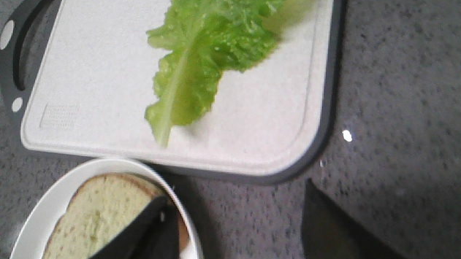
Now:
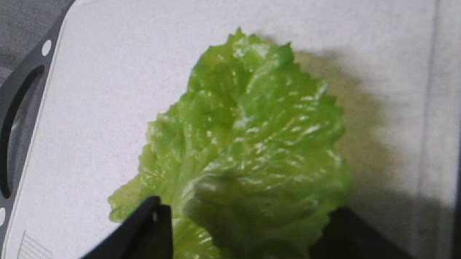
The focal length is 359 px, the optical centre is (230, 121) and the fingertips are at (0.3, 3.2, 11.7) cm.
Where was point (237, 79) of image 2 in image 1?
out of view
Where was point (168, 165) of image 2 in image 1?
[188, 12]
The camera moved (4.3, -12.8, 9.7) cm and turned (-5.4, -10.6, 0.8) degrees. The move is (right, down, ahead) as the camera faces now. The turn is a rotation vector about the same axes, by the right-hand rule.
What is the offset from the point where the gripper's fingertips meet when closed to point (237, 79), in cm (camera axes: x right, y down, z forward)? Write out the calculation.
Match in image 1: out of view, so can't triangulate
Estimated depth: about 14.1 cm
Right of the camera = (x - centre x) * depth / focal length = (237 - 230) * 14.1 / 359 = 0.3 cm
Down from the camera = (y - centre y) * depth / focal length = (79 - 121) * 14.1 / 359 = -1.6 cm
From the fingertips = (right, down, depth) - fingertips = (0.3, -1.6, 14.1) - (0.3, 3.2, 11.7) = (0.0, -4.8, 2.4) cm
Would closing now pinch that exact spot? no
